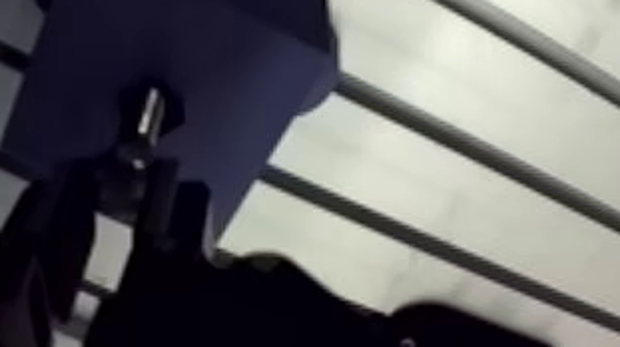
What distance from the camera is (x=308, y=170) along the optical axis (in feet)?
1.01

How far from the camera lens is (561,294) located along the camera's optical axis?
0.36 meters

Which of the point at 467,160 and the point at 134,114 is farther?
the point at 467,160

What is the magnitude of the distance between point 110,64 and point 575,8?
0.553ft

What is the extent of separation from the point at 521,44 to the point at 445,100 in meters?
0.04

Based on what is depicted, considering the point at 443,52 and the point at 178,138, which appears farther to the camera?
the point at 443,52

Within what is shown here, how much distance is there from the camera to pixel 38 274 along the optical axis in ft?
0.43

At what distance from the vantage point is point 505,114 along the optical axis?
29.2 centimetres

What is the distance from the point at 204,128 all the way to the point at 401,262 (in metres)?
0.15

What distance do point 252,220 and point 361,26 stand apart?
98 millimetres

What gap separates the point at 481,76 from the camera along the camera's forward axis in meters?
0.28

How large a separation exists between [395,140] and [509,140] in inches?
1.81

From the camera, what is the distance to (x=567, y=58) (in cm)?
28.3

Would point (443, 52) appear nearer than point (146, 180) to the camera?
No

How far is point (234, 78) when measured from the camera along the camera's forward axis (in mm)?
206

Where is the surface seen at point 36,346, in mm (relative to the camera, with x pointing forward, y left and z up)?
(130, 49, -32)

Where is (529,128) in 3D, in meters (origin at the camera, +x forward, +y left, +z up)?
(0.295, -0.087, 0.017)

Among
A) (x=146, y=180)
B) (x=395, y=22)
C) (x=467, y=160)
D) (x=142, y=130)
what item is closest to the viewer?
(x=146, y=180)

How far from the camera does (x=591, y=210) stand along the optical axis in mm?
325

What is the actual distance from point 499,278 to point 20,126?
0.23 meters

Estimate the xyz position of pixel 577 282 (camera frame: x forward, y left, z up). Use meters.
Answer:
(0.343, -0.126, -0.052)

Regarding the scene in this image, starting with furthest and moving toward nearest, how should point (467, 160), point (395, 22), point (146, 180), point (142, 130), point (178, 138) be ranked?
point (467, 160), point (395, 22), point (178, 138), point (142, 130), point (146, 180)

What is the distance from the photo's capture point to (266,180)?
1.029 ft
